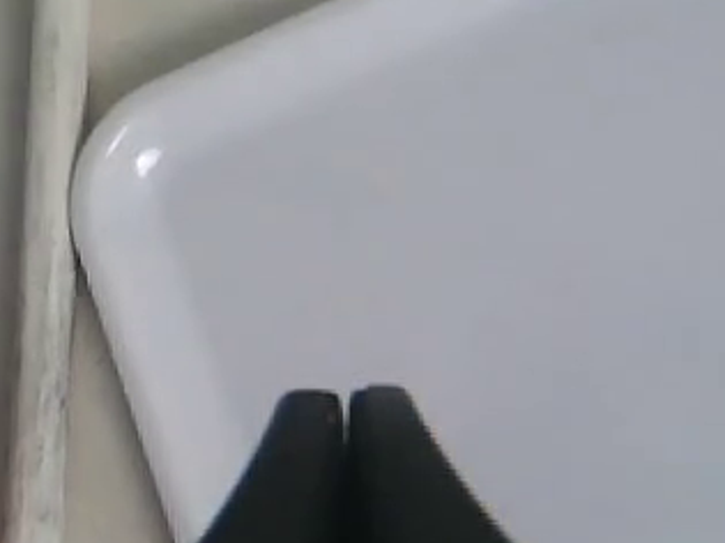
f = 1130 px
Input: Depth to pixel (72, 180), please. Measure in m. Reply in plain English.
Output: The camera's distance to pixel (72, 180) comes out to 0.277 m.
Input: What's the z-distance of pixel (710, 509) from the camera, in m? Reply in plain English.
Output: From where the picture was taken, pixel (710, 509) is about 0.252 m away.
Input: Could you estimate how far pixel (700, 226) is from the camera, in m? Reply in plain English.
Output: The image puts pixel (700, 226) at a depth of 0.258 m.
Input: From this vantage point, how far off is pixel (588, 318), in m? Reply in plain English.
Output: The image puts pixel (588, 318) at a depth of 0.260 m.
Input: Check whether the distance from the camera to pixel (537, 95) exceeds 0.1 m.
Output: Yes.
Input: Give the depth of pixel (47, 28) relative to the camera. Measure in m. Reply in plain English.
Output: In camera coordinates, pixel (47, 28) has a depth of 0.282 m.
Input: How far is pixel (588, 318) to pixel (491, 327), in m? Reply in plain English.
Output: distance from pixel (588, 318) to pixel (491, 327) is roughly 0.022 m
